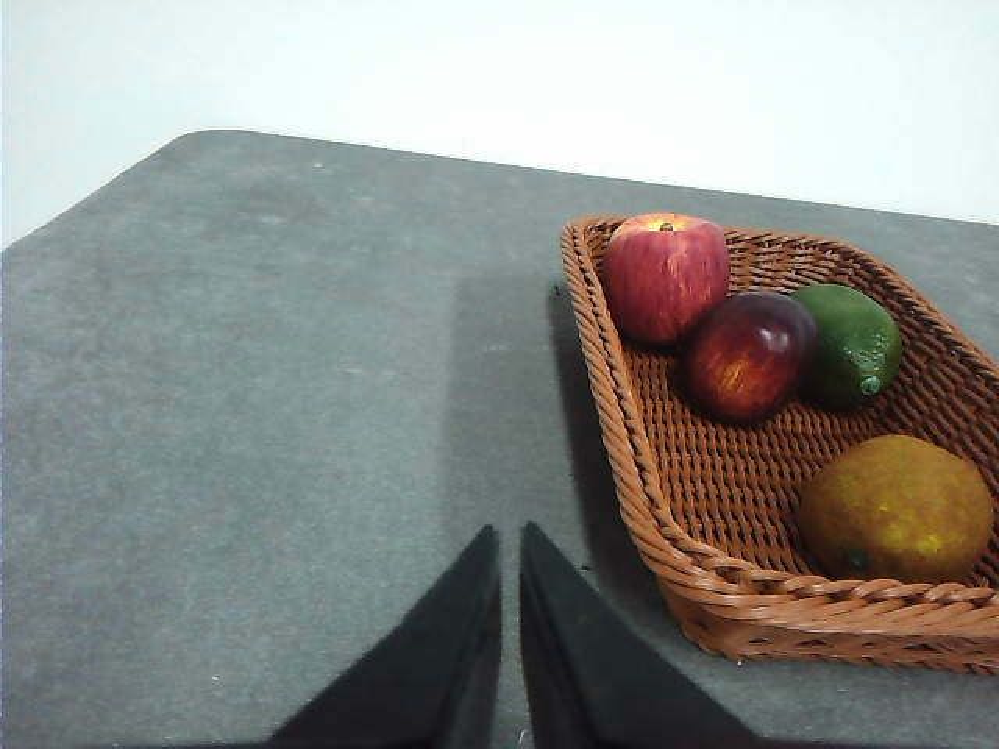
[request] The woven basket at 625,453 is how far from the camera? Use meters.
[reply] 0.241 metres
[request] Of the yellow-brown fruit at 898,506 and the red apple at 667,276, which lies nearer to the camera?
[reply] the yellow-brown fruit
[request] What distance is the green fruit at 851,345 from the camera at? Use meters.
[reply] 0.349 metres
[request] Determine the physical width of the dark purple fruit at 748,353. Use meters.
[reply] 0.068 metres
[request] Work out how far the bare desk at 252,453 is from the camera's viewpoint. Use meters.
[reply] 0.312 metres
